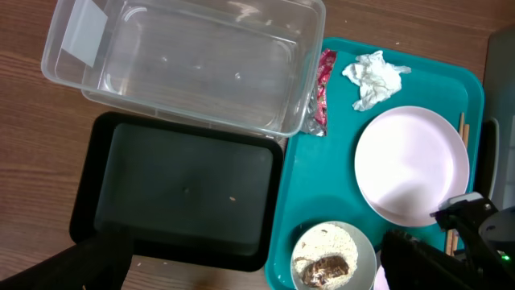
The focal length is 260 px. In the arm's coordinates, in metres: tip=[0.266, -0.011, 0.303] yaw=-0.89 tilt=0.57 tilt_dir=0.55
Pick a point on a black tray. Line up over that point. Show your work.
Black tray: at (185, 189)
Spot straight below the gripper: (240, 188)
Offset right in the image ≈ -0.084 m
Offset up in the image ≈ -0.002 m
Image right, in the arm's axes = (cos(yaw), sin(yaw)) = (cos(-0.89), sin(-0.89)) = (0.629, -0.777)
Image up, in the arm's axes = (-sin(yaw), cos(yaw)) = (0.777, 0.629)
Move = offset right × image right + offset up × image up = -0.084 × (0.629, -0.777) + (-0.002) × (0.777, 0.629) = (-0.054, 0.064) m
New position = tip + move = (0.266, -0.011) + (-0.054, 0.064) = (0.212, 0.053) m
Length of the move = √((-0.054)² + 0.064²) = 0.084 m
Lined up before moving (within 0.02 m)? 0.084 ≥ 0.02, so no
